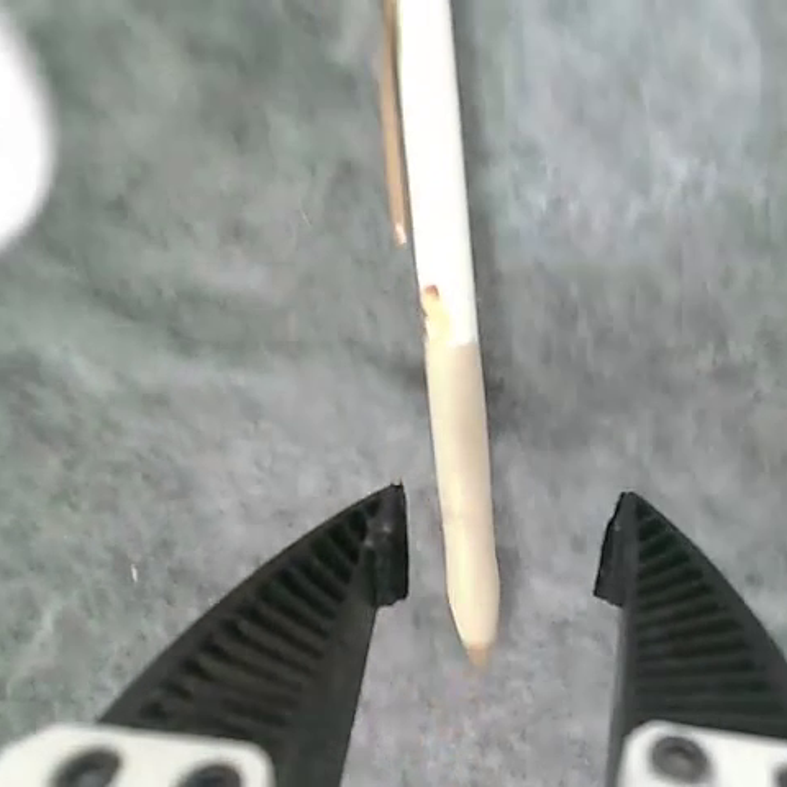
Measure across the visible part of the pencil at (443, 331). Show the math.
Real size ≈ 1.0 cm
Edges: (425, 333), (477, 328)
Apparent size = sqrt((477 - 425)^2 + (333 - 328)^2) = 52 px
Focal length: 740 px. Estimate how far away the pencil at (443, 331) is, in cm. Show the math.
Depth = focal length * real size / apparent size = 740 * 1.0 / 52 = 14.2 cm
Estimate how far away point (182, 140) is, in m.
0.15
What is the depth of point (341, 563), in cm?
11.3
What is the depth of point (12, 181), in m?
0.15
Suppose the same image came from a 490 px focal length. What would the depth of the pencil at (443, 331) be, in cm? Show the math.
Depth = focal length * real size / apparent size = 490 * 1.0 / 52 = 9.4 cm
